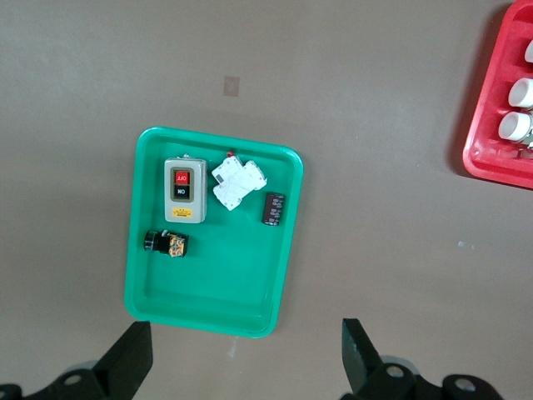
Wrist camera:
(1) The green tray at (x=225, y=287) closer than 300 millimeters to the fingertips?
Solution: no
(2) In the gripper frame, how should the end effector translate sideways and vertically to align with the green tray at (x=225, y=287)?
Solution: left by 69 millimeters, then down by 123 millimeters
